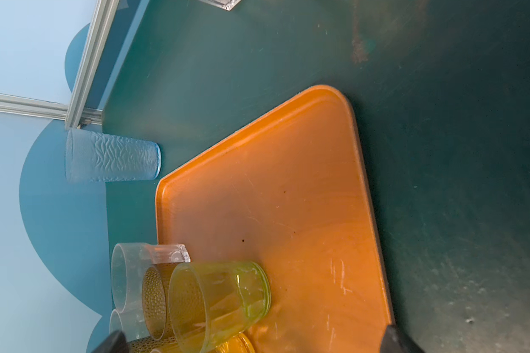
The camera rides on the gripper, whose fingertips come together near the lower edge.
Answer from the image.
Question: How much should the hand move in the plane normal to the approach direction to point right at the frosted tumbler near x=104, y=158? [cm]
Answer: Left by 22.0cm, down by 8.7cm

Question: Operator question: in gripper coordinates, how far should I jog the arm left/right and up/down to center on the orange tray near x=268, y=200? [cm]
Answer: Right by 2.5cm, down by 5.9cm

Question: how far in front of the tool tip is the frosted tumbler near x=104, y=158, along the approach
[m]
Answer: ~0.360m

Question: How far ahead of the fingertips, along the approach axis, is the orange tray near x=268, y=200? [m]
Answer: ~0.187m

